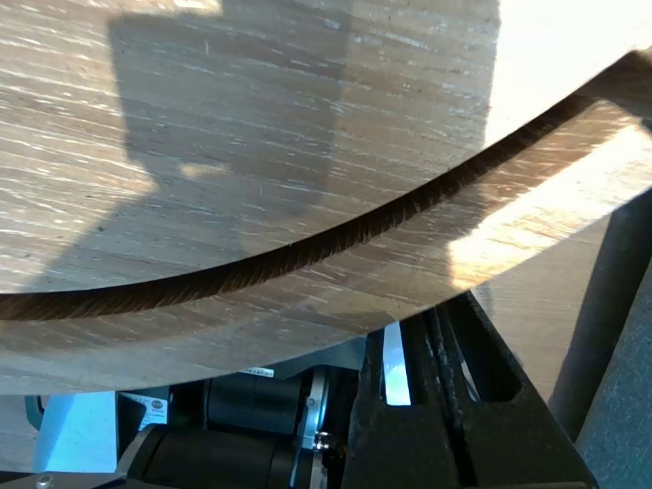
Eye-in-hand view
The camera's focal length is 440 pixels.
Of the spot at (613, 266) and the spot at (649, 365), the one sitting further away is the spot at (613, 266).
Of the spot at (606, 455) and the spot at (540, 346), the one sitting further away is the spot at (540, 346).
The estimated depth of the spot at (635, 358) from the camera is 61 centimeters.
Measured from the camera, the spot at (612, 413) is 65 centimeters away.
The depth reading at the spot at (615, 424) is 64 centimeters.
